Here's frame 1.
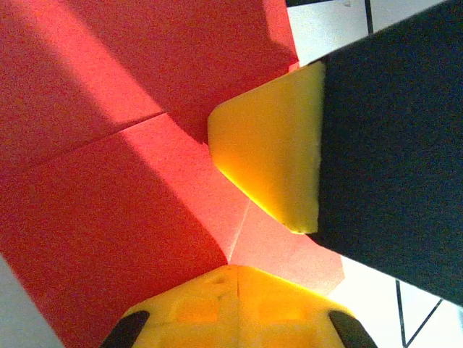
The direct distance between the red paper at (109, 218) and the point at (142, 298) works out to 25mm.
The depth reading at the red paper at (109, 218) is 71mm.
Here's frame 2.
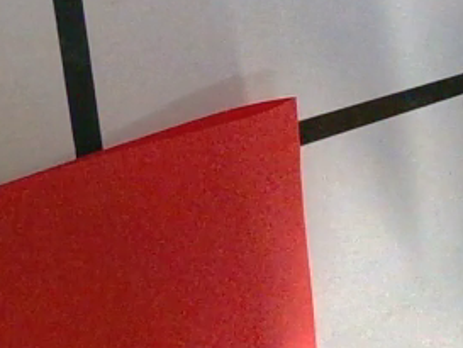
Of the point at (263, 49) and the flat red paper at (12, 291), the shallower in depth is the flat red paper at (12, 291).
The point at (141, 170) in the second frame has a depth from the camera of 85mm.
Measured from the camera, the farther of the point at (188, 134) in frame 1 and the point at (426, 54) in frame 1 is the point at (188, 134) in frame 1.
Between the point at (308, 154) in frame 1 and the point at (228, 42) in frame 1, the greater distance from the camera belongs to the point at (228, 42) in frame 1.
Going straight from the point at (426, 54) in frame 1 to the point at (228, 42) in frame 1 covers 55mm.
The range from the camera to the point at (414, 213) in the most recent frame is 132mm.
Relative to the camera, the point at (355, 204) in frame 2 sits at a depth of 119mm.
